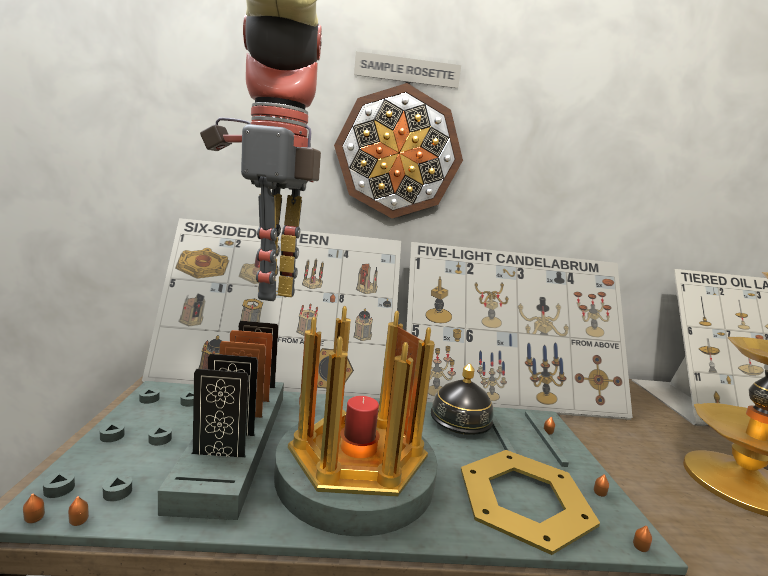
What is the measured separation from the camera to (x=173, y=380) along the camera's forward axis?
725 millimetres

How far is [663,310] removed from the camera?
95.4cm

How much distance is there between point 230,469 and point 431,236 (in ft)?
1.911

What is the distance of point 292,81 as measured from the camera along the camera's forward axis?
1.517 ft

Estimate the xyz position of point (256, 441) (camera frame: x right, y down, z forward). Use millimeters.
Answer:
(-156, 188, 529)

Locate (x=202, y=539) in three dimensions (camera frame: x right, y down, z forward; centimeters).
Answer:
(-17.5, 24.3, 41.6)

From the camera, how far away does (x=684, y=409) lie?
84.6cm

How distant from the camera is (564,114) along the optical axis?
0.850m

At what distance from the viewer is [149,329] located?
908mm

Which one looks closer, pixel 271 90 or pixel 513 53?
pixel 271 90

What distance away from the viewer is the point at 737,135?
2.871 ft

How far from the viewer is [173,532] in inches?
16.56

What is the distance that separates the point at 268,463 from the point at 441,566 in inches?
9.28

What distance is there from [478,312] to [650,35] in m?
0.624

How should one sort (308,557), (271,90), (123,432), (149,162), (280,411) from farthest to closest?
(149,162)
(280,411)
(123,432)
(271,90)
(308,557)

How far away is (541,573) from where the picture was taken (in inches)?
17.14

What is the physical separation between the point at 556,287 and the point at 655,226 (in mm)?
278

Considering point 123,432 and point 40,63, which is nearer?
point 123,432

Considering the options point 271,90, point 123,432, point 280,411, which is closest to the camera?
point 271,90

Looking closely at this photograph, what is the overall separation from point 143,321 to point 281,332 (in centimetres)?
35.0

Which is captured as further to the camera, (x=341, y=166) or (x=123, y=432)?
(x=341, y=166)

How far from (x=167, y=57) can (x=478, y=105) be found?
1.928 ft

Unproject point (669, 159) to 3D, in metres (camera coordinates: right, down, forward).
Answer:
(0.582, -0.262, 0.879)
